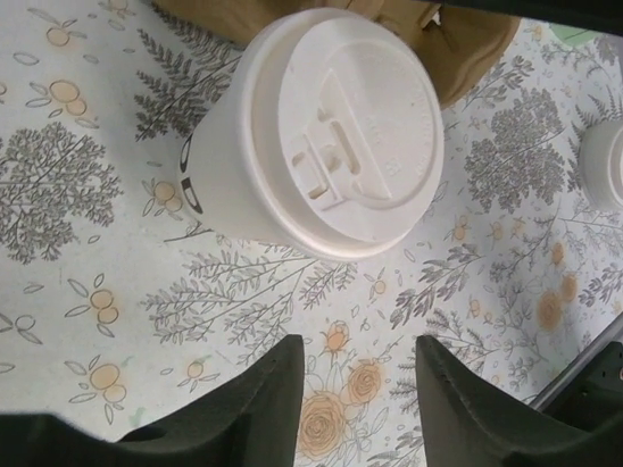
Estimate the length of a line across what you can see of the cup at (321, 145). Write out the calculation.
Actual span: about 8.3 cm
Opposite edges: (230, 85), (424, 212)
Span in the image = sqrt((424 - 230)^2 + (212 - 85)^2) = 232 px
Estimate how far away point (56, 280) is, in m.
0.219
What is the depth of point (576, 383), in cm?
47.8
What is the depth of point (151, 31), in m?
0.242
